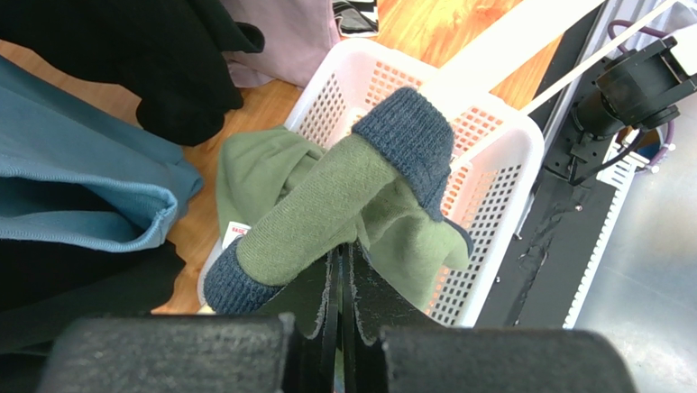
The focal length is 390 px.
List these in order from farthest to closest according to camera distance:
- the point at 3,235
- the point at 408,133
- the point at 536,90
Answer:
the point at 536,90 → the point at 3,235 → the point at 408,133

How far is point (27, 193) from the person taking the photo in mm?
193

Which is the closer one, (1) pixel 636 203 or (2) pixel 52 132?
(2) pixel 52 132

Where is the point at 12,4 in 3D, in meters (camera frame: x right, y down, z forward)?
(-0.248, -0.142, 0.281)

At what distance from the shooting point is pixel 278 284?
9.8 cm

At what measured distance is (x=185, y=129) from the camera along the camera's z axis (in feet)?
1.58

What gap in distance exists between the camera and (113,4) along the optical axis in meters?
0.25

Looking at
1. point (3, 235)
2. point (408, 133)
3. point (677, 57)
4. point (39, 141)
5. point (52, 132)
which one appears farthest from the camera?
point (677, 57)

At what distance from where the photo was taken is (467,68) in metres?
0.09

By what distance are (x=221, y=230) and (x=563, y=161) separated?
0.45 metres

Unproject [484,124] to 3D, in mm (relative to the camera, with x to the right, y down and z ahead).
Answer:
(162, -86, 464)

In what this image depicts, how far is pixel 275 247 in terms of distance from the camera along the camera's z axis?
95 millimetres

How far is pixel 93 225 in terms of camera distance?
0.736 feet

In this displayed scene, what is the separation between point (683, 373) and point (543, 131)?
13.82 inches

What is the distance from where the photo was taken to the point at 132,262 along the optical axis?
324mm

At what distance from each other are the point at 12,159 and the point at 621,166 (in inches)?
25.26

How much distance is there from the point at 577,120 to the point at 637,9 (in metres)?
0.23

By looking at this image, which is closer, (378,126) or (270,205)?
(378,126)

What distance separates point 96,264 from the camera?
0.28 meters

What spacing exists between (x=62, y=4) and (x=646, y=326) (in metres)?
0.70

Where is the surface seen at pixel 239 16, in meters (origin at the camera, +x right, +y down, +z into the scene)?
(-0.104, -0.172, 0.368)

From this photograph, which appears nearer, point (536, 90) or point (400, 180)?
point (400, 180)
